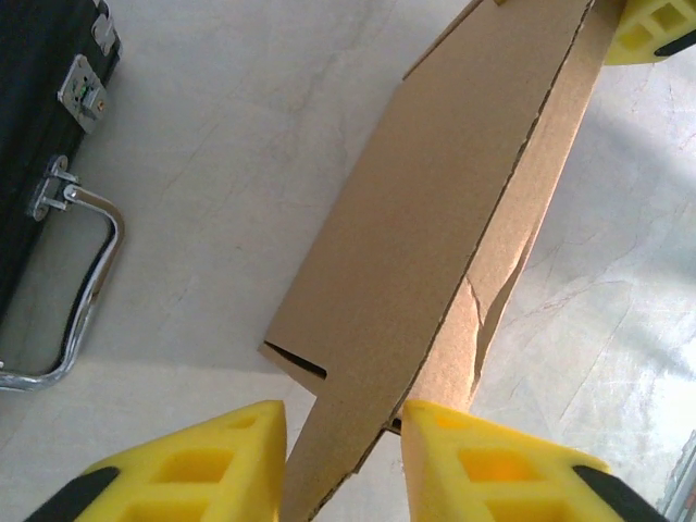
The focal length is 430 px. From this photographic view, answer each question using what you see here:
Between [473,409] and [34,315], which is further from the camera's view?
[473,409]

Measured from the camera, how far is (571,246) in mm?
306

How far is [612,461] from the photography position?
0.29m

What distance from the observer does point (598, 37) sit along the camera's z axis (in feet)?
0.50

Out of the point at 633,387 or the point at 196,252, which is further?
the point at 633,387

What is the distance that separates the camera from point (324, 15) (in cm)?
29.4

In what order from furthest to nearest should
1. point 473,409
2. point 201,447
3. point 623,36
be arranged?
1. point 473,409
2. point 623,36
3. point 201,447

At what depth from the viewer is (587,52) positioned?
5.80 inches

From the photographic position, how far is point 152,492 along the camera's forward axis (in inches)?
2.29

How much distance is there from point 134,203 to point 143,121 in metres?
0.05

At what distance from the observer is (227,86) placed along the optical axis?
271 mm

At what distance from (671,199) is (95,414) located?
1.397 ft

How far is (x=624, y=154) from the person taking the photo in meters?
0.33

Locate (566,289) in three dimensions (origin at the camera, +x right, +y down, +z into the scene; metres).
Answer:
(0.158, 0.019, 0.299)

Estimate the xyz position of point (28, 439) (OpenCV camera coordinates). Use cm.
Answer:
(-16.2, 9.2, 21.9)

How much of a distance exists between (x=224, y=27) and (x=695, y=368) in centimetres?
41.1

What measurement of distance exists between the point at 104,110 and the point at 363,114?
15.7cm

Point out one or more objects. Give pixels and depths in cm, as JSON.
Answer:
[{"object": "metal handle", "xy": [85, 301], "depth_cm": 22.5}]
